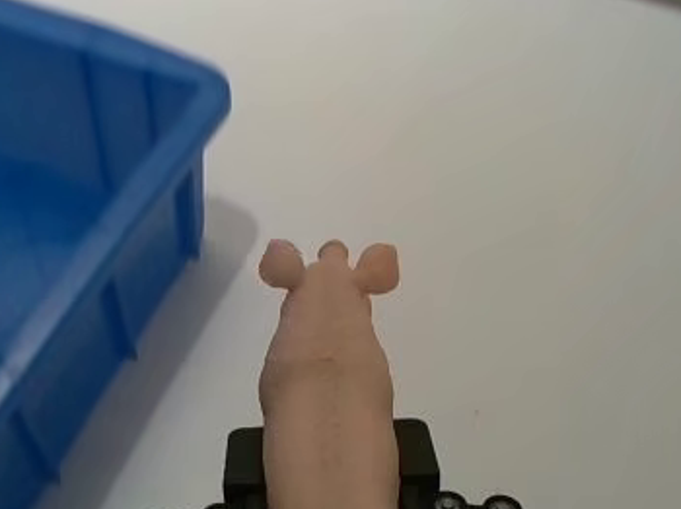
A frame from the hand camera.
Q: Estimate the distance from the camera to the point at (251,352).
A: Relative to the camera, the point at (251,352) sits at a depth of 26.7 cm.
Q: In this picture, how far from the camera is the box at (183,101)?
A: Judging by eye, the box at (183,101) is 24.8 cm from the camera.
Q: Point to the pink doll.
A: (327,401)
